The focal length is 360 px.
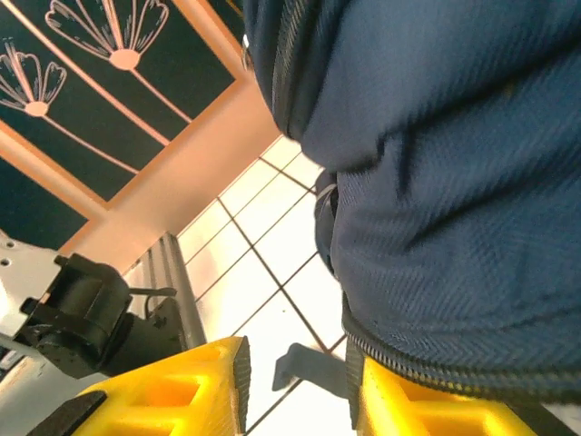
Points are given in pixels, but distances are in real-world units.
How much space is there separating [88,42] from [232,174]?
29.5 centimetres

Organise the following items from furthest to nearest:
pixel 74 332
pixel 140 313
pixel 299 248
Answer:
pixel 140 313, pixel 299 248, pixel 74 332

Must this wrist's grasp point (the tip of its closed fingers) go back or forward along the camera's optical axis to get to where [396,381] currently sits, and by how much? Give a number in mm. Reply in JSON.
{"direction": "back", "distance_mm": 27}

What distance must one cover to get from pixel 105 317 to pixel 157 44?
434 millimetres

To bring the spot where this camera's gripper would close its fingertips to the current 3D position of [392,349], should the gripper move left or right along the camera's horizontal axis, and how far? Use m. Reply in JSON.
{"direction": "right", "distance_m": 0.019}

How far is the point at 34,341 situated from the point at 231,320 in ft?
0.56

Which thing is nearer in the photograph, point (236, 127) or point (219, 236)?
point (219, 236)

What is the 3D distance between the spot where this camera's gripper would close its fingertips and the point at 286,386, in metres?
0.21

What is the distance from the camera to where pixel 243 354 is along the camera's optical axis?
0.08m

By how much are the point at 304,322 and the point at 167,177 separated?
42.0cm

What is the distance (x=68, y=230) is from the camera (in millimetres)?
596

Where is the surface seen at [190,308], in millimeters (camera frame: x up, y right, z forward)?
(-105, -122, 436)

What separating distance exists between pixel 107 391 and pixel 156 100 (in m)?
0.59

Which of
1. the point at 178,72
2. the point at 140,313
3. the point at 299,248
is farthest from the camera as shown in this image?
the point at 178,72

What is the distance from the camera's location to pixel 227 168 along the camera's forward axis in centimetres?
65.4

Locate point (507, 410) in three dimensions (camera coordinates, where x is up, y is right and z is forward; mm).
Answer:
(-30, 34, 56)

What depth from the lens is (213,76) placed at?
60.0 centimetres

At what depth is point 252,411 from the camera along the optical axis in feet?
0.93

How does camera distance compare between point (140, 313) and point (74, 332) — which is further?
point (140, 313)

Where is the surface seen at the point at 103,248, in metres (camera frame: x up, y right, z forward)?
(-0.047, -0.329, 0.626)

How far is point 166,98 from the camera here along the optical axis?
23.01 inches

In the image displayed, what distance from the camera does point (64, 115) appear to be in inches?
21.23

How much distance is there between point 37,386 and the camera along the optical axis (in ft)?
1.86

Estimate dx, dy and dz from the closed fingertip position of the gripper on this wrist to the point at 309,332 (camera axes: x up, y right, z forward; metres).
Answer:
(-0.059, 0.014, 0.208)

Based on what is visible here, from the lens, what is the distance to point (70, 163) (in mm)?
564

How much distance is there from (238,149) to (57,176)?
29.4cm

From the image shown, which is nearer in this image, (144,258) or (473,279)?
(473,279)
